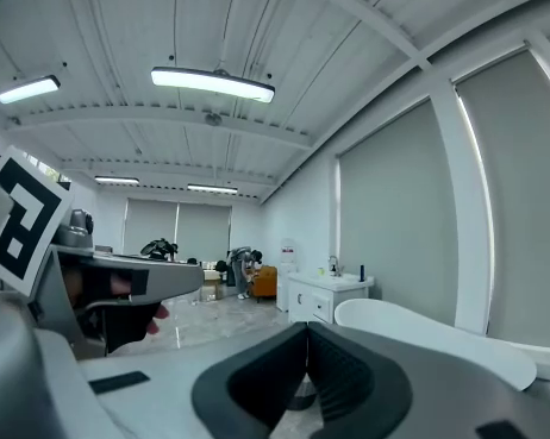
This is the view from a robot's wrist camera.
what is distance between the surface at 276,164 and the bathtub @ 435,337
~12.6 feet
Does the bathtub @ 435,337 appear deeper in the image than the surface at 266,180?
Nope
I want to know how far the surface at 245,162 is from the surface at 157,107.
~6.6 feet
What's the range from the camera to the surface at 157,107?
~6.9 feet
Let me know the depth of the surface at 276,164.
~12.7 feet
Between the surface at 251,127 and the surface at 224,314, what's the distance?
~9.7 feet
